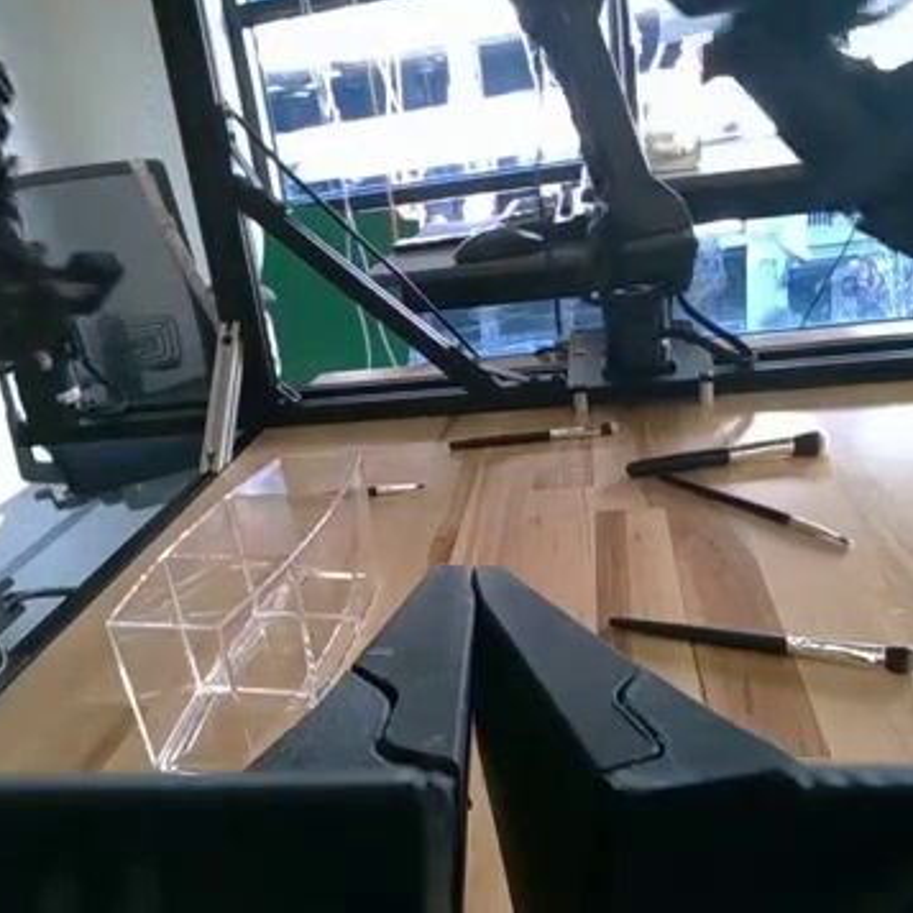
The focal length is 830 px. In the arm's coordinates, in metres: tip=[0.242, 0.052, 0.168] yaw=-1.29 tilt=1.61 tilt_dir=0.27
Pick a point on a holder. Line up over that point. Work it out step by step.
Holder: pixel (249, 620)
Where the gripper would land: below the image
Offset right in the image ≈ -0.124 m
Offset up in the image ≈ 0.323 m
Image right, in the arm's axes = (cos(yaw), sin(yaw)) = (cos(-1.29), sin(-1.29)) = (0.277, -0.961)
Image up, in the arm's axes = (-sin(yaw), cos(yaw)) = (0.961, 0.277)
Move = offset right * image right + offset up * image up = -0.124 * (0.277, -0.961) + 0.323 * (0.961, 0.277) = (0.276, 0.209) m
Target = tip + move = (0.242, 0.052) + (0.276, 0.209) = (0.518, 0.261) m
Length of the move = sqrt(0.276^2 + 0.209^2) = 0.346 m
Lined up to begin with (within 0.02 m)? 0.346 >= 0.02, so no
